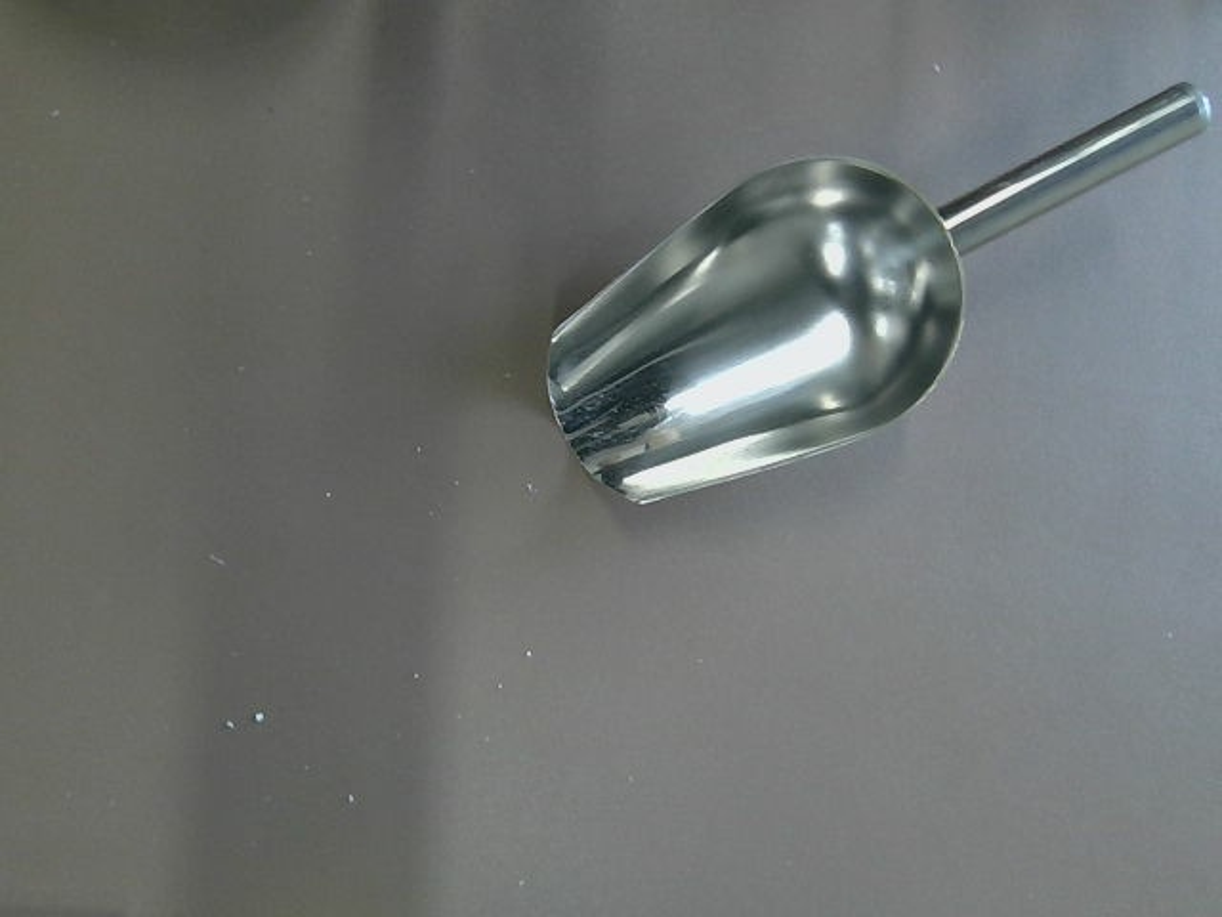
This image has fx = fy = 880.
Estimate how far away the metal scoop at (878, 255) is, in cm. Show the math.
Real size ≈ 8.2 cm
Edges: (814, 160), (947, 359)
Size in the image = √((947 - 814)² + (359 - 160)²) = 239 px
Depth = focal length · real size / size in the image = 880 · 8.2 / 239 = 30.2 cm
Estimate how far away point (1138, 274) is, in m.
0.348
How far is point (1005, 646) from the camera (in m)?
0.346
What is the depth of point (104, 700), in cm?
32.7
